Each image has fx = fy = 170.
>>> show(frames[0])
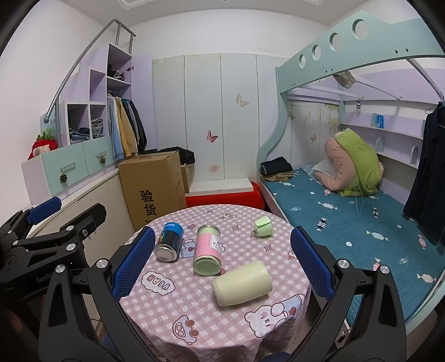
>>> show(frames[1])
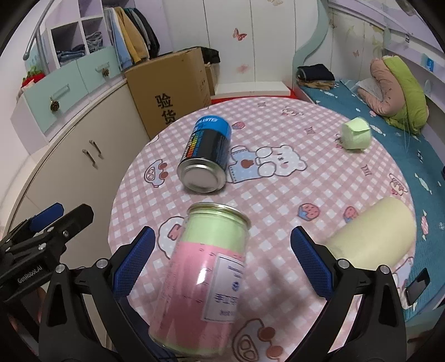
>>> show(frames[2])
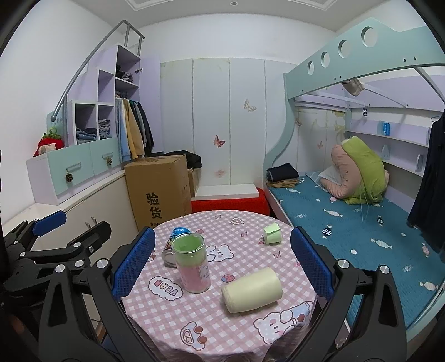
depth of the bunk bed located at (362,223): 910mm
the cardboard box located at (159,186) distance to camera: 1209mm
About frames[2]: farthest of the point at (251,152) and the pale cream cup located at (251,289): the point at (251,152)
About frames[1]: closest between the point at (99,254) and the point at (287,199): the point at (287,199)
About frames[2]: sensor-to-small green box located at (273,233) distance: 468mm
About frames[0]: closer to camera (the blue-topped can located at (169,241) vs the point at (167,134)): the blue-topped can located at (169,241)
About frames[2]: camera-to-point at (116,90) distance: 1377mm
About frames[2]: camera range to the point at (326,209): 1171mm
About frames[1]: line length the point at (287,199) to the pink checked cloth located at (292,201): 7mm
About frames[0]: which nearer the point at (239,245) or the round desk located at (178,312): the round desk located at (178,312)
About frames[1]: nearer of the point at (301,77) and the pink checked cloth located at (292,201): the pink checked cloth located at (292,201)
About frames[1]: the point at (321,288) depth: 61mm
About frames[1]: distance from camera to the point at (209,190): 234mm
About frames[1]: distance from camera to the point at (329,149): 272mm
